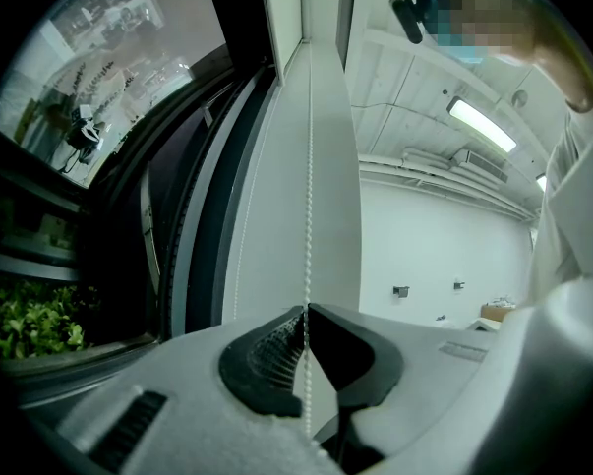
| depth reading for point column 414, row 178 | 1.54 m |
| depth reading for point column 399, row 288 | 1.52 m |
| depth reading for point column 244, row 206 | 0.26 m |
